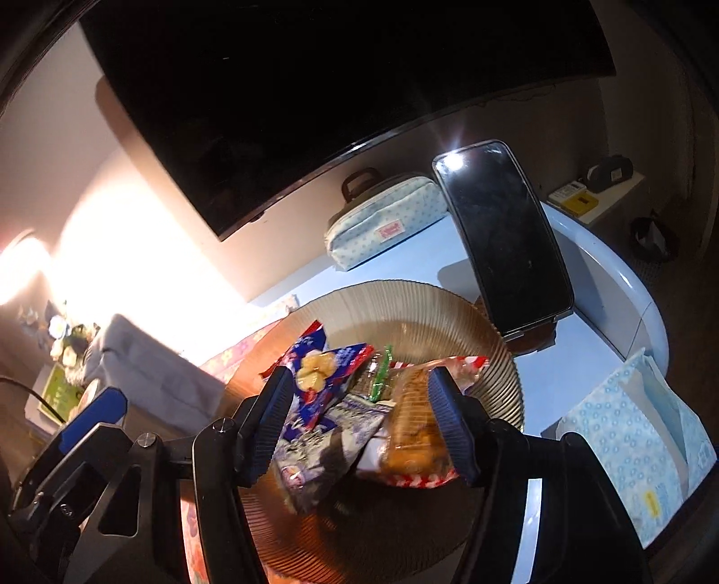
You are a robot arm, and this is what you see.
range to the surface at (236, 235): 45.0 cm
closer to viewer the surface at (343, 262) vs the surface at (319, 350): the surface at (319, 350)
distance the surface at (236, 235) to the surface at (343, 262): 20.3 cm
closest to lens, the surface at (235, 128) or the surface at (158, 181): the surface at (235, 128)
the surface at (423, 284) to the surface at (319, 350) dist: 11.5 cm
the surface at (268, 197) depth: 32.8 cm
